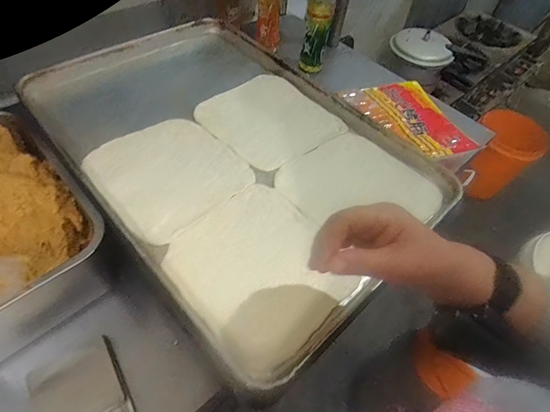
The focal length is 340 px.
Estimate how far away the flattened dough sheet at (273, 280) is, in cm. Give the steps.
Opposite edges: (198, 221), (305, 342)
Real span ≈ 19.2 cm
Apparent span = √((305 - 198)² + (342 - 221)²) = 162 px
Depth = focal length · real span / apparent span = 340 · 19.2 / 162 = 40.3 cm
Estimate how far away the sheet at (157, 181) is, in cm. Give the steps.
Opposite edges: (116, 212), (219, 140)
Real span ≈ 17.7 cm
Apparent span = √((219 - 116)² + (212 - 140)²) = 126 px
Depth = focal length · real span / apparent span = 340 · 17.7 / 126 = 47.8 cm
